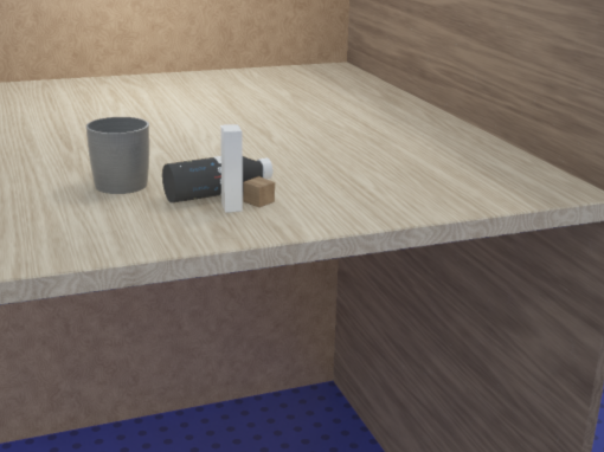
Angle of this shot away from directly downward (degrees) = 67
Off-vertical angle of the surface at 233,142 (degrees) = 0
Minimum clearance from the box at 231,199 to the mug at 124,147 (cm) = 12
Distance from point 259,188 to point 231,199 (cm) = 4
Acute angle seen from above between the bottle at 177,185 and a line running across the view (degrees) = 28
